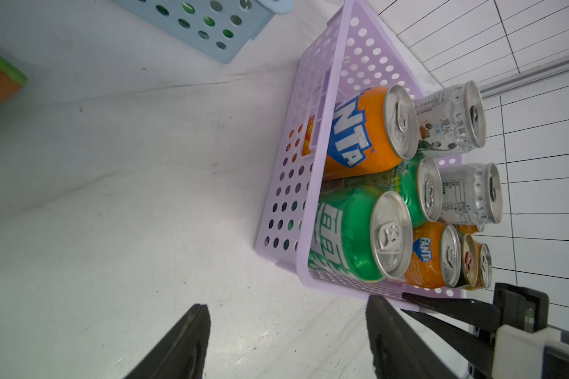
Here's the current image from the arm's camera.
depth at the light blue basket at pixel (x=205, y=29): 0.16 m.
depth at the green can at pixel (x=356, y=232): 0.15 m.
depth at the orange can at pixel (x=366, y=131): 0.17 m.
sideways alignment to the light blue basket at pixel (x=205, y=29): 0.05 m left.
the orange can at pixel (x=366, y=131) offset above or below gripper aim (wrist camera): 0.05 m up.
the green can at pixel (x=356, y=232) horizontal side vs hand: Right.
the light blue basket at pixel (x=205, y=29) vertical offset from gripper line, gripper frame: 0.12 m up.
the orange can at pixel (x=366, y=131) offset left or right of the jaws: 0.07 m right.
